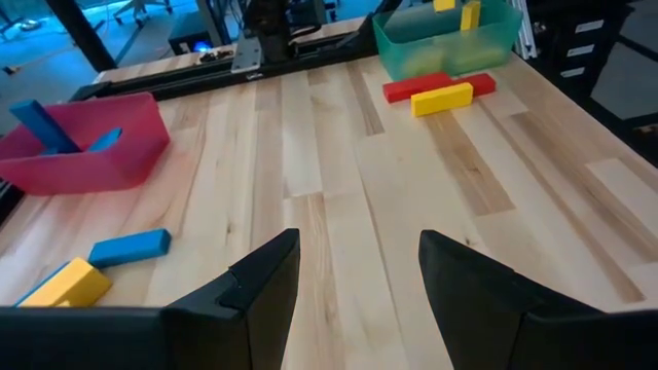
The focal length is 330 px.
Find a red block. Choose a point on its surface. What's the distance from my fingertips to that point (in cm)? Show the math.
Where the fingertips would meet: pixel (362, 246), depth ≈ 11.0 cm
Red block: pixel (398, 90), depth ≈ 45.3 cm
Ahead = object depth − fingertip depth = 45.3 − 11.0 = 34.3 cm
Right of the fingertips ≈ 8.0 cm
Down from the fingertips ≈ -15.1 cm
Total distance = √(ahead² + right² + down²) = √(34.3² + 8.0² + (-15.1)²) = 38.3 cm
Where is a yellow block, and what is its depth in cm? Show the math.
Pixel: (446, 98)
Opposite edges: (412, 106), (472, 92)
Size in pixels = √((472 − 412)² + (106 − 92)²) = 62 px
True size ≈ 7.7 cm
Depth = focal length × true size ÷ size in pixels = 330 × 7.7 ÷ 62 = 41.0 cm
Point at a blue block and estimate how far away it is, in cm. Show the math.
Pixel: (131, 248)
Opposite edges: (89, 257), (170, 240)
Size in pixels = √((170 − 89)² + (257 − 240)²) = 83 px
True size ≈ 7.9 cm
Depth = focal length × true size ÷ size in pixels = 330 × 7.9 ÷ 83 = 31.4 cm
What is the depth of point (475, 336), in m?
0.07
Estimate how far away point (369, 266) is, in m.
0.29
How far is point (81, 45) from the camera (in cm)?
226.7
